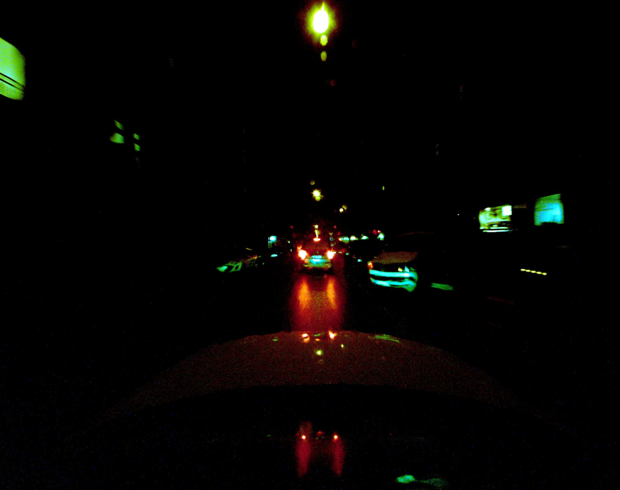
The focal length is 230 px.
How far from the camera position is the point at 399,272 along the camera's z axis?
6642 mm

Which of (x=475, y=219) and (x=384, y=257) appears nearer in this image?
(x=384, y=257)

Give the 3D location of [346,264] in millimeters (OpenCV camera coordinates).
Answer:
(2440, 1592, 17725)

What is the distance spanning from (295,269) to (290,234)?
58.1m

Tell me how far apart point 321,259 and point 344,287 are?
4854mm

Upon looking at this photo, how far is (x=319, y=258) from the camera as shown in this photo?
13.1 meters

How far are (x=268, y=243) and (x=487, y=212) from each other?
29.3m

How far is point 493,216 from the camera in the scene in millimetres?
16830

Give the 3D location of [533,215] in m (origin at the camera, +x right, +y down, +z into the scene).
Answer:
(12.10, -1.54, 12.79)

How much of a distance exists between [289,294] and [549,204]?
15.2 m

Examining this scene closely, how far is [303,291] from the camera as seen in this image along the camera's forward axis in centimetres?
774

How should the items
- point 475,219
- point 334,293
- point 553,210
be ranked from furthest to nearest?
point 475,219
point 553,210
point 334,293

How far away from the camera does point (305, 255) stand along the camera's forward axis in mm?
13157

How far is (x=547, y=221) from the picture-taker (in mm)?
12613

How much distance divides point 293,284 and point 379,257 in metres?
3.56

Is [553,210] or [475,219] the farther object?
[475,219]

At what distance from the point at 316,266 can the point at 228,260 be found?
474cm

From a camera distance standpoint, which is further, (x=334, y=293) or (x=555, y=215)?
(x=555, y=215)

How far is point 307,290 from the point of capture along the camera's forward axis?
7951mm

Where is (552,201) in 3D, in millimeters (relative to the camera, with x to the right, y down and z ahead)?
(13052, -2289, 12695)

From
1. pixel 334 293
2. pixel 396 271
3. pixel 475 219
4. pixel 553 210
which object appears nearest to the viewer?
pixel 396 271

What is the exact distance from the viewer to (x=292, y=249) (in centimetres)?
4027

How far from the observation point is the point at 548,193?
1197 cm
